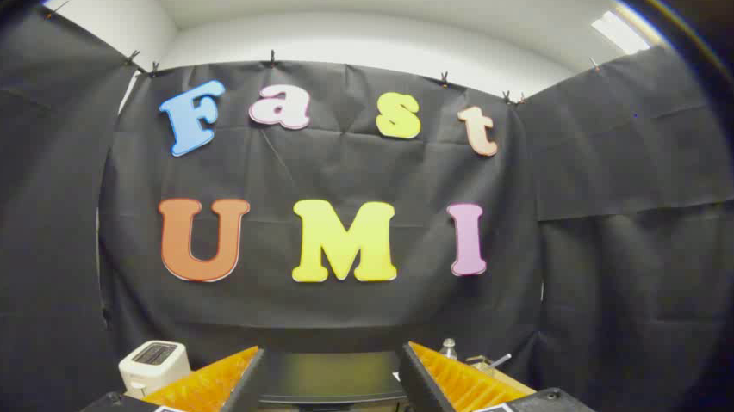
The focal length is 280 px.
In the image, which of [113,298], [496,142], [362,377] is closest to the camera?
[362,377]

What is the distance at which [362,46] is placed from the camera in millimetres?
1281

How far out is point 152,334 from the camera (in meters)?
0.62

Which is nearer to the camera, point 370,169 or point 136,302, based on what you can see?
point 136,302

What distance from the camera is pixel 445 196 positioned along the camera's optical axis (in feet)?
3.50

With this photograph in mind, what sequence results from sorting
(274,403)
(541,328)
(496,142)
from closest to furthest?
(274,403) → (541,328) → (496,142)

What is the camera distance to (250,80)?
1.03m

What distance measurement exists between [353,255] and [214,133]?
71.2cm

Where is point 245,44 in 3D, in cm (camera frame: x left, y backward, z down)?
(57.5, -112.9, -100.0)

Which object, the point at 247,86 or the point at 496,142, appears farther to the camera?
the point at 496,142

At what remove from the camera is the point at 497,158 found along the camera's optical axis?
3.937ft

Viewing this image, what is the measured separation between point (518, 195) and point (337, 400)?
117.8cm

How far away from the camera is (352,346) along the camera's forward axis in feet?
2.52

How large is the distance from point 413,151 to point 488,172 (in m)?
0.35

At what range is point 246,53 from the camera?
1.10m

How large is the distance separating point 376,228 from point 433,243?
213mm

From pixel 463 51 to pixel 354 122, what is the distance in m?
1.12

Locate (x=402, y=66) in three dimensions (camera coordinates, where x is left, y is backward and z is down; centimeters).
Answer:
(-20.3, -128.6, -83.3)

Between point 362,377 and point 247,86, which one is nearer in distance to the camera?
point 362,377

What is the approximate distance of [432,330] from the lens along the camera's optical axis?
0.86 meters

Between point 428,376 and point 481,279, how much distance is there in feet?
3.27

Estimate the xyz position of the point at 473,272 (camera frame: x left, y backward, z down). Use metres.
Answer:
(-0.393, -0.952, 0.262)

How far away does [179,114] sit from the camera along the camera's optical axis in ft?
2.90
